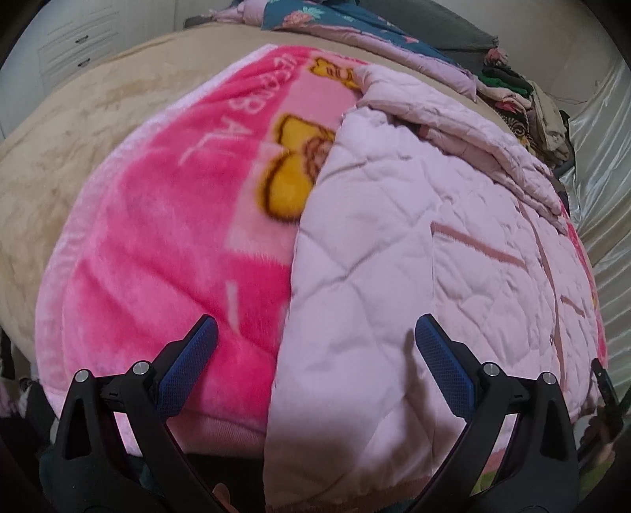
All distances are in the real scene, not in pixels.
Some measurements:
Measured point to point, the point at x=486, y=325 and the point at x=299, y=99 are 34 centimeters apart.
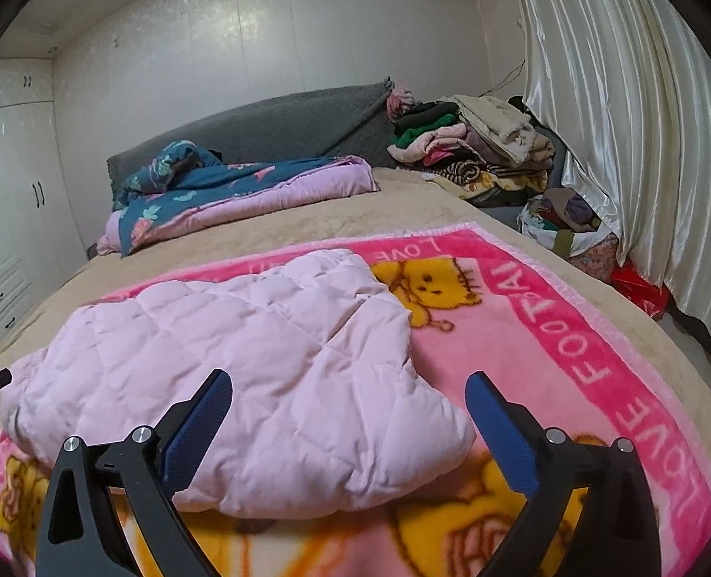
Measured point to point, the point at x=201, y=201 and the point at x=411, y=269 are 105 centimeters apart.
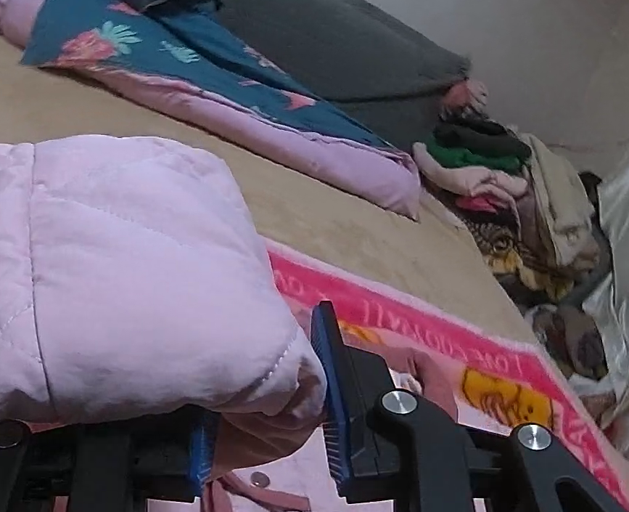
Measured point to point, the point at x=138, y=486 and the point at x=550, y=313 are 202 centimeters apart.
